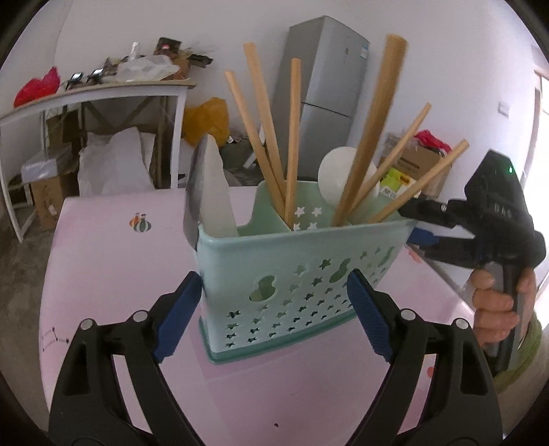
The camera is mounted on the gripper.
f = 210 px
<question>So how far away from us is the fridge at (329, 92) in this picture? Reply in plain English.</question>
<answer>Measured from the camera, the fridge at (329, 92) is 1.557 meters away.</answer>
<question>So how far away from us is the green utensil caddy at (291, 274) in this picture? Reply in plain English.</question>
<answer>Measured from the camera, the green utensil caddy at (291, 274) is 0.129 meters away.</answer>
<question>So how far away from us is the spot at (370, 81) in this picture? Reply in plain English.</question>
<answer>Measured from the camera, the spot at (370, 81) is 1.580 meters away.</answer>
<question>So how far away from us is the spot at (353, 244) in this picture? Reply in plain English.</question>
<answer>Measured from the camera, the spot at (353, 244) is 0.142 meters away.</answer>
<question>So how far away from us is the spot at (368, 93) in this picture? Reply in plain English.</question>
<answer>Measured from the camera, the spot at (368, 93) is 1.630 meters away.</answer>
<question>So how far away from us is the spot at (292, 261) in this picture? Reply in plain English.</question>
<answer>Measured from the camera, the spot at (292, 261) is 0.121 meters away.</answer>
